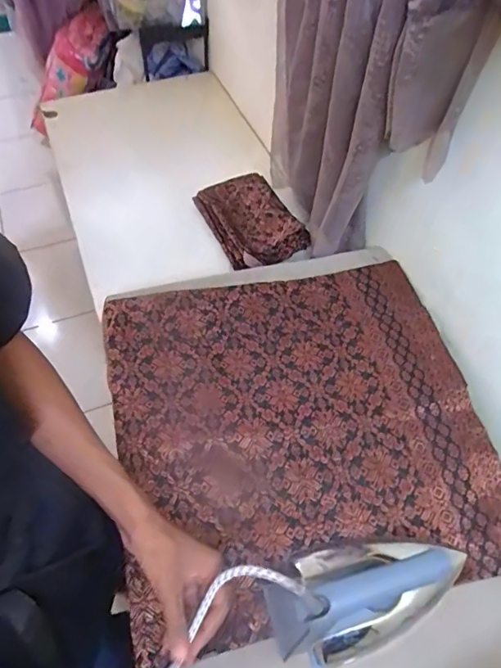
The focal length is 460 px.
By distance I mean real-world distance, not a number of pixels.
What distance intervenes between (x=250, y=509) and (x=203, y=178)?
1109mm

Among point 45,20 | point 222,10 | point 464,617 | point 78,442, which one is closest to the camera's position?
point 78,442

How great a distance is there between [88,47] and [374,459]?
243.4 cm

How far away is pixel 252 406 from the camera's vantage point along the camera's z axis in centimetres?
64.6

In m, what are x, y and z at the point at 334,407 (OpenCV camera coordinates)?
(0.118, 0.103, 0.653)

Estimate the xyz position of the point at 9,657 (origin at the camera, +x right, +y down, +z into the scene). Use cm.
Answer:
(-20.2, 27.1, 38.8)

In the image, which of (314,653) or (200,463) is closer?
(314,653)

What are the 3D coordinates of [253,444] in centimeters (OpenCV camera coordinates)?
(0.4, 14.6, 61.2)

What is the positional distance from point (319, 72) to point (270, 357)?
50.3 cm

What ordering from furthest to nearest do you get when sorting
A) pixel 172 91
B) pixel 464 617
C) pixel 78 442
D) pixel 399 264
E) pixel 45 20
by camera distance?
1. pixel 45 20
2. pixel 172 91
3. pixel 399 264
4. pixel 464 617
5. pixel 78 442

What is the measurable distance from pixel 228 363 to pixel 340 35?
0.54m

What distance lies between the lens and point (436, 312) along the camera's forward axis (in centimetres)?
75.6

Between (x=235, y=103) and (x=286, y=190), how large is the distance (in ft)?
1.58

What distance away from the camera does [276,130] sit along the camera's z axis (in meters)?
1.04

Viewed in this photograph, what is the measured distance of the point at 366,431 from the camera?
24.99 inches

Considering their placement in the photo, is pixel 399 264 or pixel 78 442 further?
pixel 399 264

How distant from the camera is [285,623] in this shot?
1.594 ft

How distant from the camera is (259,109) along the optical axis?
4.386 feet

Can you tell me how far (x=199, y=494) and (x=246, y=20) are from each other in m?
1.26

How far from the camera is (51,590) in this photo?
42.6 cm

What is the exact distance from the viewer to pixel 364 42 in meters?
0.66

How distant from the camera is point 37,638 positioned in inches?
16.02

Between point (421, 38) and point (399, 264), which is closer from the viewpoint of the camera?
point (421, 38)
